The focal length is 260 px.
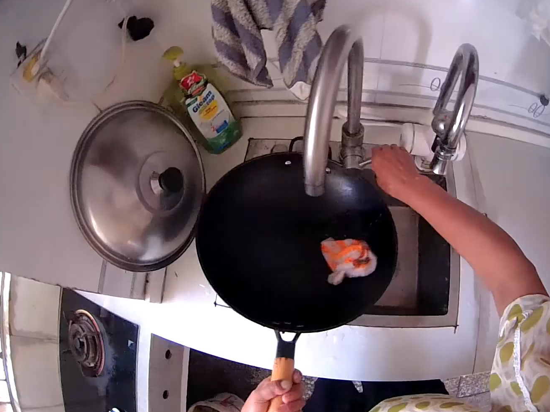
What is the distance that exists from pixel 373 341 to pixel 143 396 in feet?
1.894

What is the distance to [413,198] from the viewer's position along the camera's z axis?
33.7 centimetres

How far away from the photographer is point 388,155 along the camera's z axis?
0.385 meters

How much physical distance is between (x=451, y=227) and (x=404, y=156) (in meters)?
0.149

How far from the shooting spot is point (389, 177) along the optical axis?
1.225 feet

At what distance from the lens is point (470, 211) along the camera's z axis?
26.6cm

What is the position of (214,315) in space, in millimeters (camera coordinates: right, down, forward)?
(-132, 232, 505)

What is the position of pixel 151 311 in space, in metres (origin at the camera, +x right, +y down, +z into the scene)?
(-0.302, 0.254, 0.537)

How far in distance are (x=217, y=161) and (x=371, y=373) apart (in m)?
0.578

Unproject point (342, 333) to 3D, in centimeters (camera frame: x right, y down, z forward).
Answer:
(12.3, 24.3, 43.5)

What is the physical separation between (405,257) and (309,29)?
1.947 ft

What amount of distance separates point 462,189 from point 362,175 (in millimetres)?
250

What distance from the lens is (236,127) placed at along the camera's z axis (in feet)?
2.006

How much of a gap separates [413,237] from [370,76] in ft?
1.421

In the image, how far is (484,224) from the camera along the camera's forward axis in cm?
24.2

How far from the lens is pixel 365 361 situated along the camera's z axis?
0.403 m

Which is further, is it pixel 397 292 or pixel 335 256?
pixel 397 292

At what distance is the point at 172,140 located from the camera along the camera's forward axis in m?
0.505

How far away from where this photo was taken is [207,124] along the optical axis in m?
0.539
